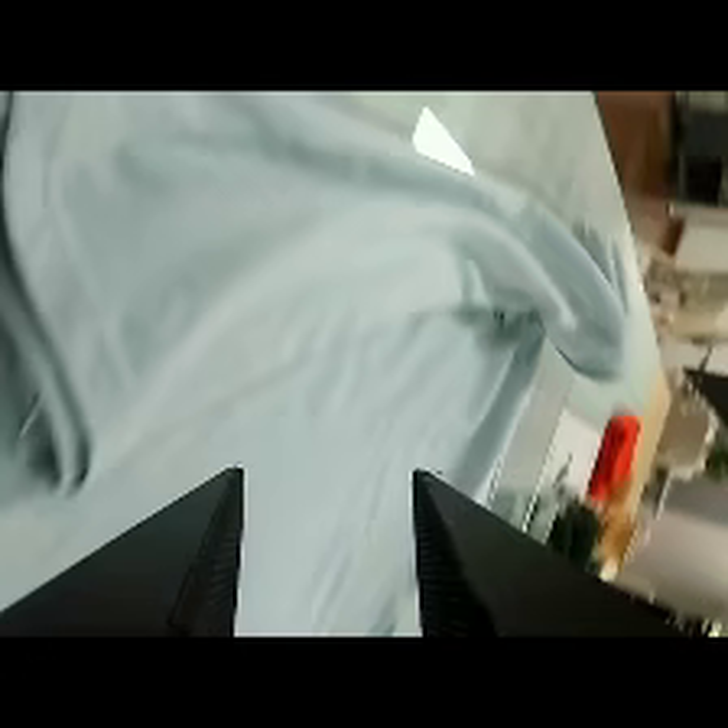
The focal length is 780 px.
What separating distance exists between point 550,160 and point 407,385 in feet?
0.747

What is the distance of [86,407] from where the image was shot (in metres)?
0.252

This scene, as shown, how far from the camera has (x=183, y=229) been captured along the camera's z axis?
0.870ft

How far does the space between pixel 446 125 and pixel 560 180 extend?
0.234 meters

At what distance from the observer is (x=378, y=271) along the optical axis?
0.395 meters

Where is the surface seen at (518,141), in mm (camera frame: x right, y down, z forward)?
(117, -154, 508)

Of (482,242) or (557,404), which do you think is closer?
(482,242)

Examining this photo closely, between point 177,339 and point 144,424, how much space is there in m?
0.032

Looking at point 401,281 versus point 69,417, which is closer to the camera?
point 69,417

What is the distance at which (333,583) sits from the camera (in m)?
0.465

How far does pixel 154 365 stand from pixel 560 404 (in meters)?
0.637

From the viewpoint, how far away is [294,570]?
1.365 ft

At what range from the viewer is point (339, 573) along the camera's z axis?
47.0 cm

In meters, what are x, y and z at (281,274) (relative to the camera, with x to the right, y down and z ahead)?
(-0.024, -0.042, 0.322)

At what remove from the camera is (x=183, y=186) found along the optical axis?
259 mm

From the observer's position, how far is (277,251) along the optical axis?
31.6 cm

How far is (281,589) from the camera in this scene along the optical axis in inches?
16.09

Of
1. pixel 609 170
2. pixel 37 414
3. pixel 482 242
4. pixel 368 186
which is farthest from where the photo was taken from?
pixel 609 170

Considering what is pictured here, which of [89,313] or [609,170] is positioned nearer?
[89,313]

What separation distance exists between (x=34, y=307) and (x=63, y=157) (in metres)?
0.043

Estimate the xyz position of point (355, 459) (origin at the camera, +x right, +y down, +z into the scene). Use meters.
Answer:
(0.009, 0.047, 0.442)

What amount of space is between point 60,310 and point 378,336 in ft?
0.702

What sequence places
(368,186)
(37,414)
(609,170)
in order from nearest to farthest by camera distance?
(37,414), (368,186), (609,170)
